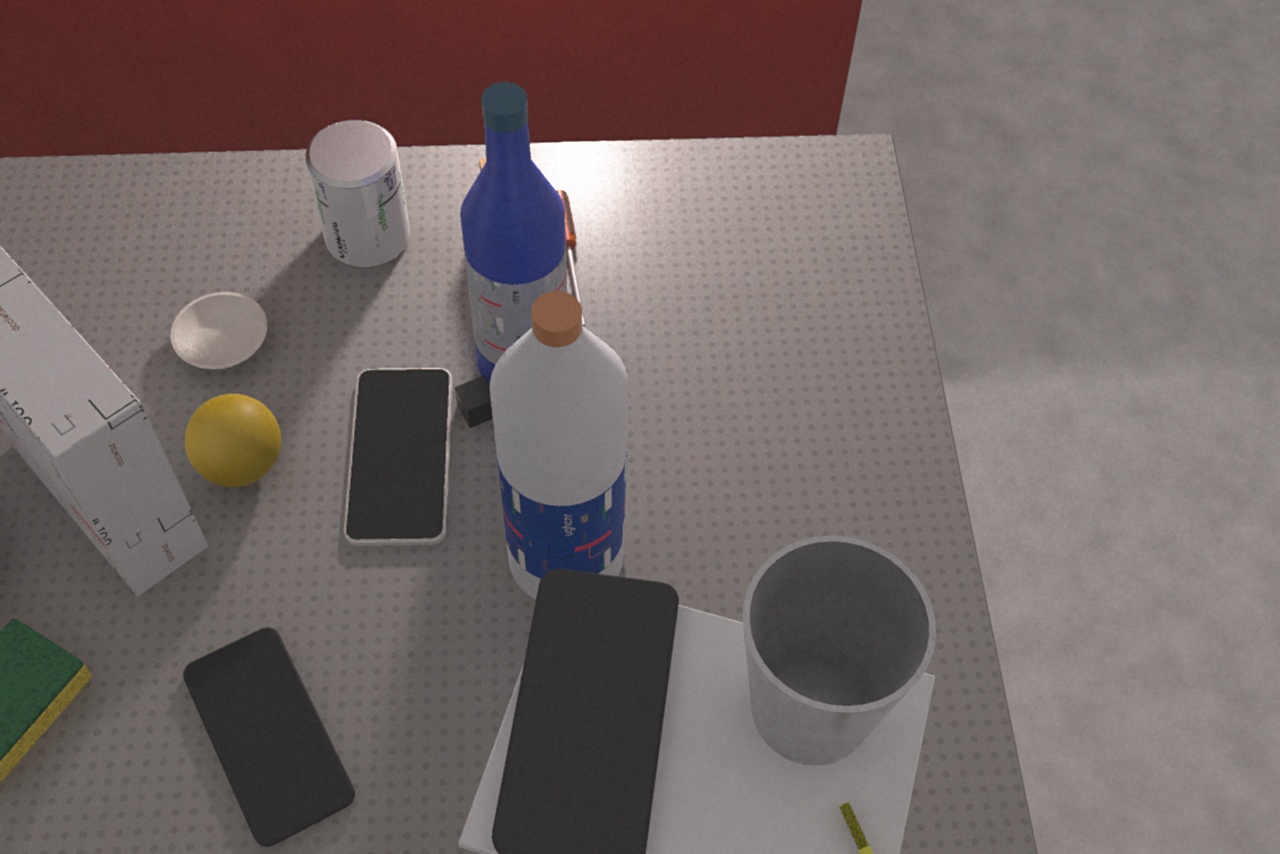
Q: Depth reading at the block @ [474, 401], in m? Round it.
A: 1.18 metres.
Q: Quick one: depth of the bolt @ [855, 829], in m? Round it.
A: 0.71 metres.
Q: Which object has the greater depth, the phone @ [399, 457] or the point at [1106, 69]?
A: The point at [1106, 69].
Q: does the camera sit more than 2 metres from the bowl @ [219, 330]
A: No.
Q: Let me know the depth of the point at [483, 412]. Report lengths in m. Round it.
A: 1.19 metres.
